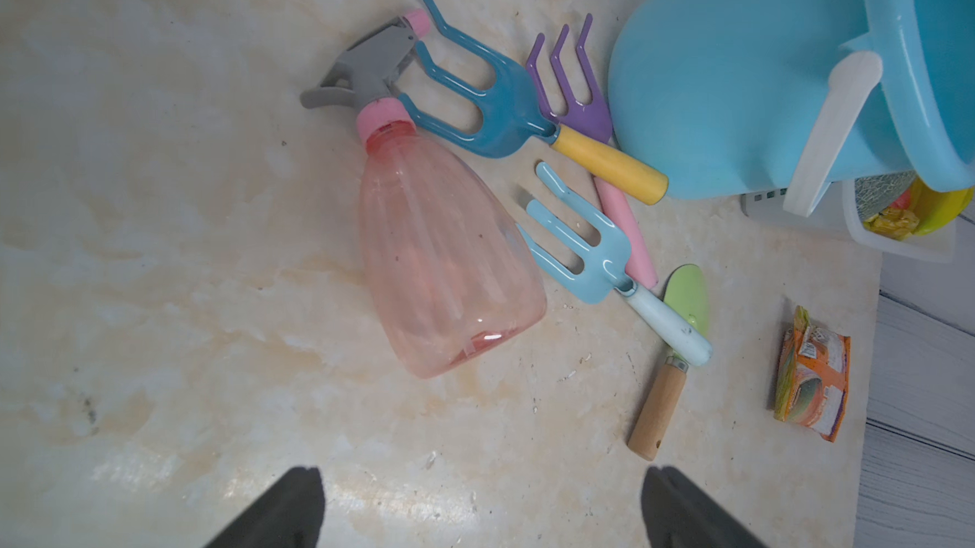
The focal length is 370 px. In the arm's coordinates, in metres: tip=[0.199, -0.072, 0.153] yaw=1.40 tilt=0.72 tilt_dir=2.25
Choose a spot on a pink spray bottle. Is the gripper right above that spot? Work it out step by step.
Pink spray bottle: pixel (453, 276)
Going straight down, the gripper lands at: (350, 368)
Offset right in the picture ≈ 0.027 m
Offset up in the picture ≈ 0.049 m
Picture right, in the arm's axes = (cos(yaw), sin(yaw)) = (cos(1.40), sin(1.40)) = (0.170, 0.985)
Picture up, in the arm's axes = (-sin(yaw), cos(yaw)) = (-0.985, 0.170)
Move = offset right × picture right + offset up × picture up = 0.027 × (0.170, 0.985) + 0.049 × (-0.985, 0.170) = (-0.044, 0.035) m
Goal = tip + move = (0.199, -0.072) + (-0.044, 0.035) = (0.155, -0.037) m
Distance to move = √((-0.044)² + 0.035²) = 0.056 m
Lined up (within 0.02 m)? 0.056 ≥ 0.02, so no
